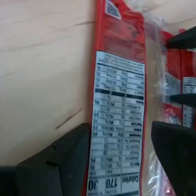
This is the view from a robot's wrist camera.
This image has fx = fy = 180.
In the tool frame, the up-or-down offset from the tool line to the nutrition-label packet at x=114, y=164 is 0.020 metres down.
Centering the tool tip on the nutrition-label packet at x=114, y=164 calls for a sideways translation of 0.002 metres to the left.
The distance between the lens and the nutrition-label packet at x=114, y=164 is 0.110 metres.
